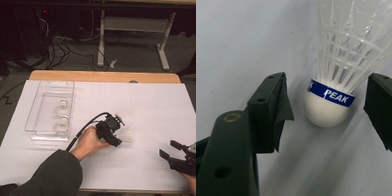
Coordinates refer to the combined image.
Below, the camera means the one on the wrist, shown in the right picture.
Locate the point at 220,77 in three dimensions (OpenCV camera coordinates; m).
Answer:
(-0.043, -0.013, 0.113)

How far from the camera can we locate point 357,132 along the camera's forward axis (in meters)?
0.107

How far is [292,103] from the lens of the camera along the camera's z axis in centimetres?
11.0

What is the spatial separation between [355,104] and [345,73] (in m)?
0.036

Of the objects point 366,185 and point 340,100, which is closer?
point 340,100

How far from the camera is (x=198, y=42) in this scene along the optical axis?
0.380 ft

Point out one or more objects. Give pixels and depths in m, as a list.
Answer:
- shuttlecock (336, 82): 0.082 m

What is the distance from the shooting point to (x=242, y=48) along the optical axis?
0.115 m

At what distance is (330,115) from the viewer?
8.8cm

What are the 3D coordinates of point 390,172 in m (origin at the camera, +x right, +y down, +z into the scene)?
(0.060, 0.047, 0.104)

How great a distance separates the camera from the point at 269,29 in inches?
4.53

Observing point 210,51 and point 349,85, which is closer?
point 349,85

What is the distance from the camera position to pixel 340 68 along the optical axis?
80 millimetres

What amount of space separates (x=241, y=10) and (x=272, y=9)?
0.019 metres

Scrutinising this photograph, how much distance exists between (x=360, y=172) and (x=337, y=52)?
75 millimetres

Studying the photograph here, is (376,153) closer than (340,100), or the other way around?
(340,100)

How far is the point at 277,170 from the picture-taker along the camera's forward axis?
0.352 feet
